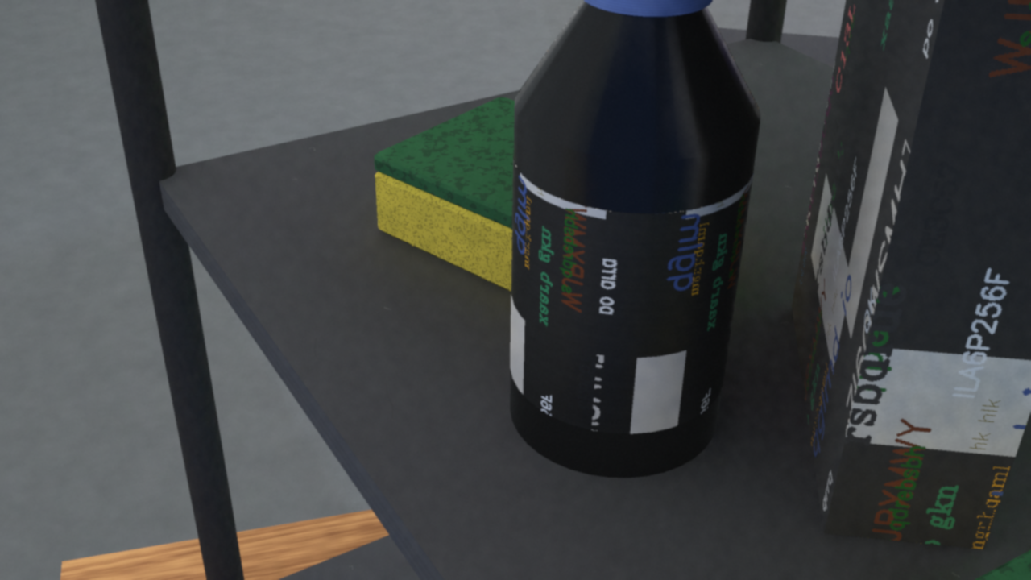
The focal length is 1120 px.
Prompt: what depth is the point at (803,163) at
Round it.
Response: 18 in

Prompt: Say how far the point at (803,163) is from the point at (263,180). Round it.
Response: 8 in

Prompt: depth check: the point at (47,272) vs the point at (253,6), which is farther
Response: the point at (253,6)

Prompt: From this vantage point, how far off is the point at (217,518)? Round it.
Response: 20 in

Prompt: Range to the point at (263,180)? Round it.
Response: 17 in

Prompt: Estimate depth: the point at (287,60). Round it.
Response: 121 in

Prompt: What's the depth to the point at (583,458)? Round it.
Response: 11 in

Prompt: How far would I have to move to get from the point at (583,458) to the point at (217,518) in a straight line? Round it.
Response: 11 in

